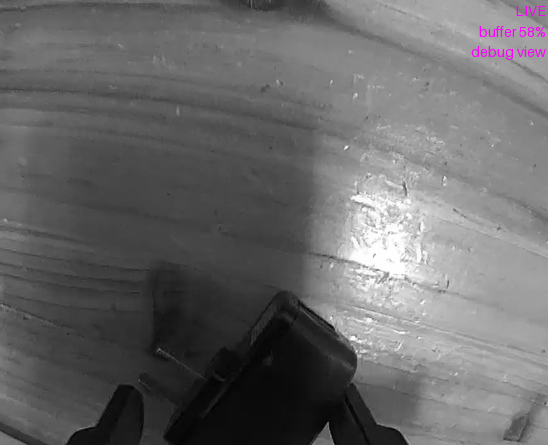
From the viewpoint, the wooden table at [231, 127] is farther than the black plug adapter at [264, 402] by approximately 2.2 cm.
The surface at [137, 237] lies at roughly 11.6 cm from the camera.
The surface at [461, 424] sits 11.4 cm from the camera.
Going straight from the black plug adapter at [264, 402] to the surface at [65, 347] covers 7.4 cm.
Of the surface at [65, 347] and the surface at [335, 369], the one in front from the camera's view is the surface at [335, 369].
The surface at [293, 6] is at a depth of 11.3 cm.
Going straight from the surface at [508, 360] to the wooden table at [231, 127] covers 12.0 cm.
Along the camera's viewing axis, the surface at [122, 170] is 11.5 cm out.
